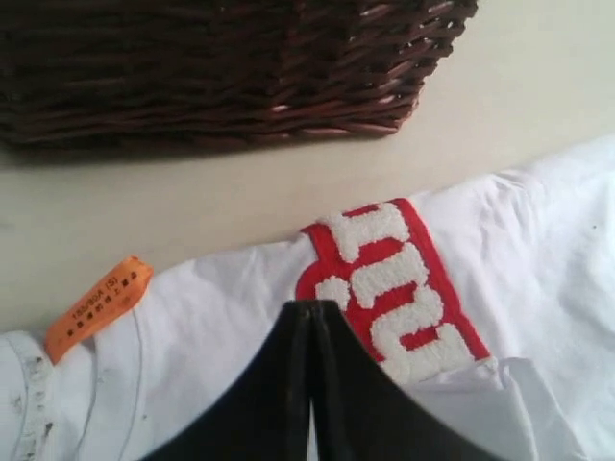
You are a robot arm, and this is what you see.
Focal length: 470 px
the orange neck tag at (98, 304) breadth (metres): 0.017
the red-outlined lettering at (395, 289) observed depth (metres): 0.256
the orange neck tag at (98, 304) camera range (metres): 0.209
